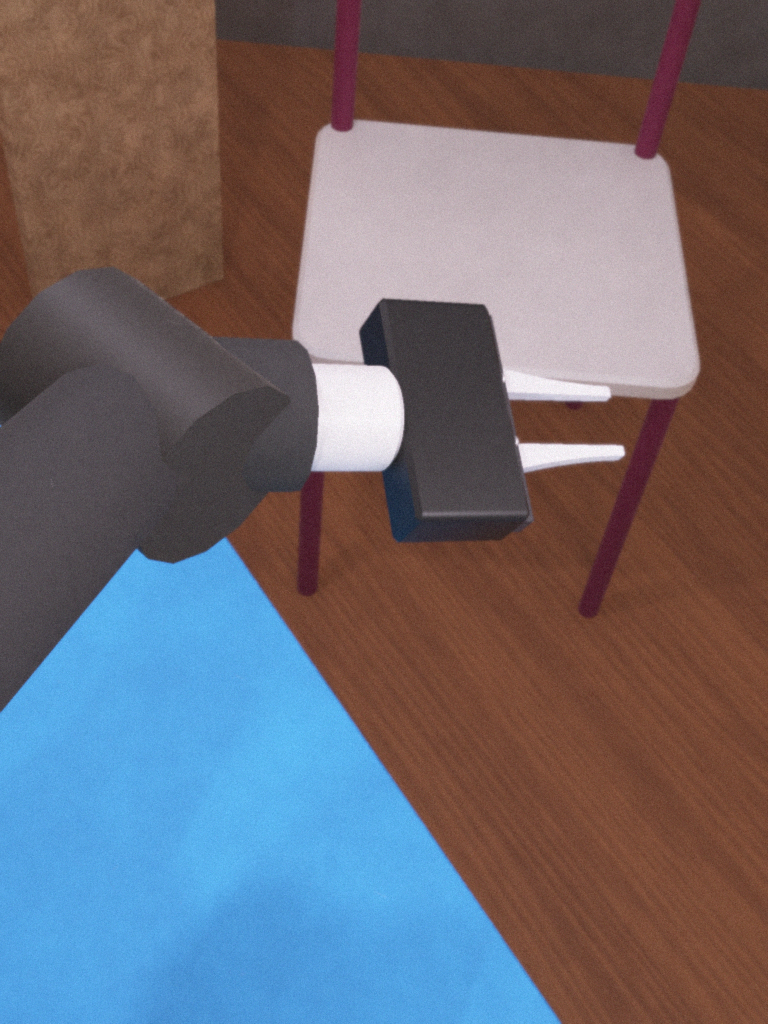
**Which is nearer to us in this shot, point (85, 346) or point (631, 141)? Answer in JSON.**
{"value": "point (85, 346)"}

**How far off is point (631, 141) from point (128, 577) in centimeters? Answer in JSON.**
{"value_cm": 177.9}

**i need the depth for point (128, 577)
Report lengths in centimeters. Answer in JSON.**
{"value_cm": 88.2}

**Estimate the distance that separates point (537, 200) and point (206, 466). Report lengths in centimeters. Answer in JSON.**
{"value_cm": 106.8}

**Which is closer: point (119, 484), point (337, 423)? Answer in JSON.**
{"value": "point (119, 484)"}

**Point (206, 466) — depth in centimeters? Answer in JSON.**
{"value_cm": 52.7}

